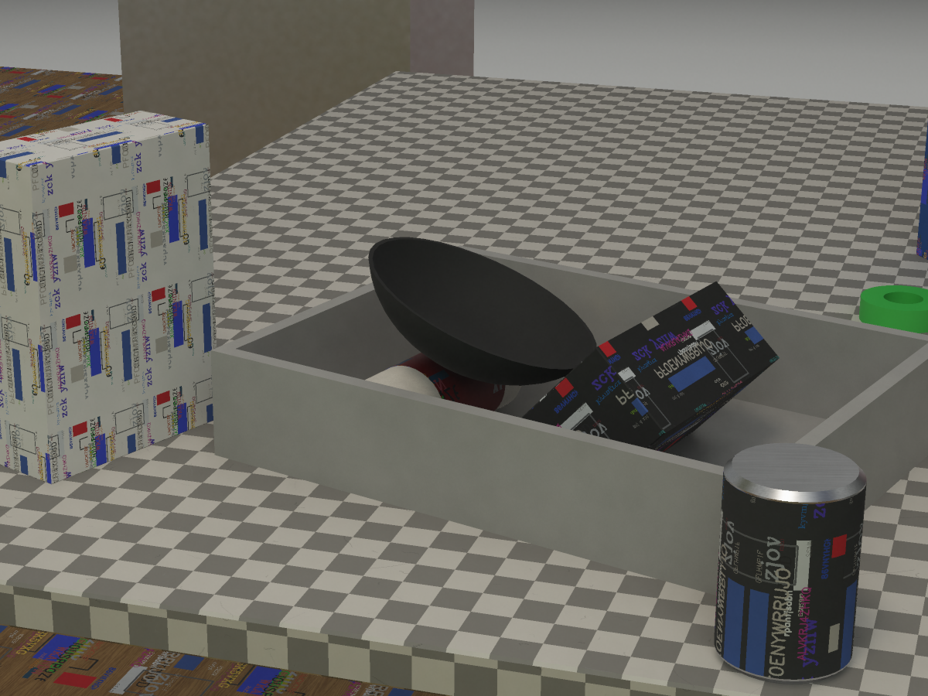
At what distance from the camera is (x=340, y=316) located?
4.551ft

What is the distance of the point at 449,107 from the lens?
2.35 m

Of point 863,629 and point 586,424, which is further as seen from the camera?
point 586,424

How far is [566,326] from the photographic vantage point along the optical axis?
53.21 inches

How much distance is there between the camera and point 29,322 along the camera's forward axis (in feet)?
4.05

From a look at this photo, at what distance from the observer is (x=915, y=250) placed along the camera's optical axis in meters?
1.79

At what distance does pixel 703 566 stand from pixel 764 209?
33.65 inches

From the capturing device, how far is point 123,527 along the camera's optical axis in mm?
1203

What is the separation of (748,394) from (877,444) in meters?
0.19

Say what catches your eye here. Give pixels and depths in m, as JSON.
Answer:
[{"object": "bowl", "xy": [476, 313], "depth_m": 1.366}]

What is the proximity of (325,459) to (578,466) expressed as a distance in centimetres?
19.2

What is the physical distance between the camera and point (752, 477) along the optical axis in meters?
1.00

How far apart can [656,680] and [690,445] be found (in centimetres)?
32.4

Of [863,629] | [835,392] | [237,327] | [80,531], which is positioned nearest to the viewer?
[863,629]

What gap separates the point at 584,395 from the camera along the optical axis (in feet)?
3.91

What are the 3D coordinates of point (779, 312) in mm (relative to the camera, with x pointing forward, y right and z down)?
(1374, 223, -25)

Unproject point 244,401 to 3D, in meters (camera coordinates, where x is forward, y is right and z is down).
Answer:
(1.285, -0.145, 0.035)

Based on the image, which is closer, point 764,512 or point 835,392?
point 764,512
